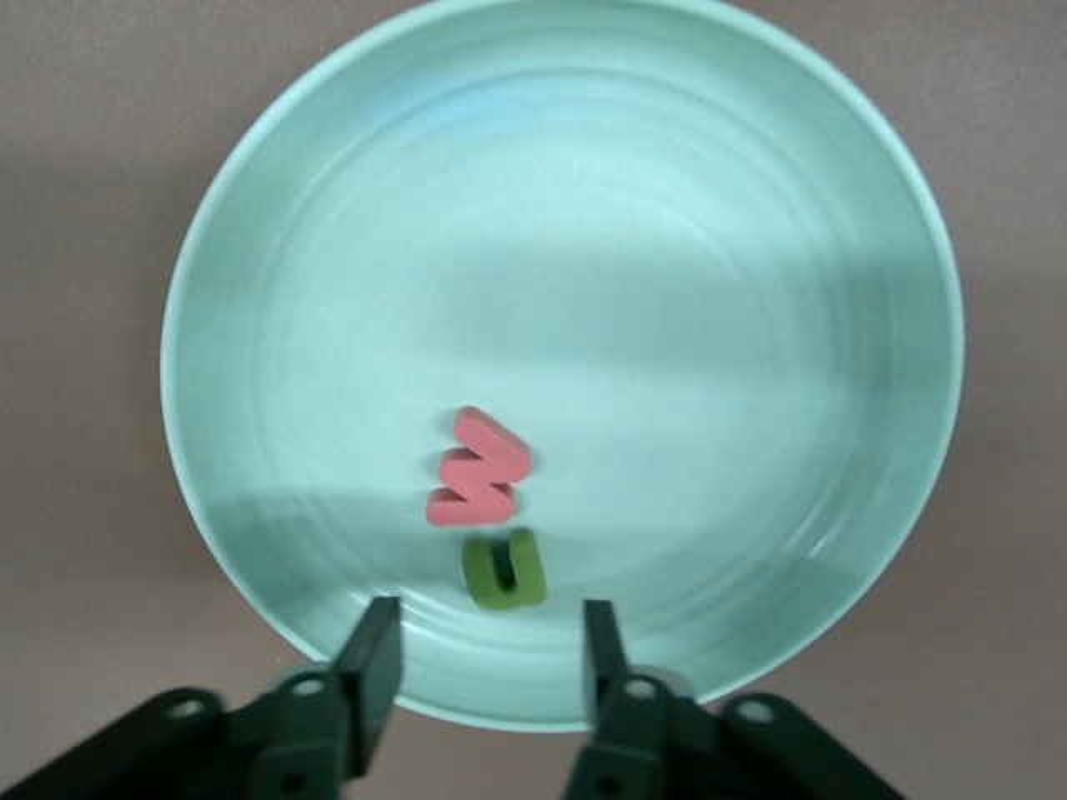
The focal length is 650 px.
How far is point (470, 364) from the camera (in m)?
0.177
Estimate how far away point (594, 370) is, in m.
0.180
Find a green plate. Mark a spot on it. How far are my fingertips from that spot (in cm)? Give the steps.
Where the fingertips would meet: pixel (495, 637), depth ≈ 16.4 cm
Green plate: pixel (801, 249), depth ≈ 16.5 cm
Forward = object depth − fingertip depth = 16.5 − 16.4 = 0.1 cm
Right of the fingertips ≈ 7.9 cm
Down from the fingertips ≈ -9.9 cm
Straight-line distance = √(forward² + right² + down²) = √(0.1² + 7.9² + (-9.9)²) = 12.7 cm
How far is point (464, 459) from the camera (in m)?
0.183
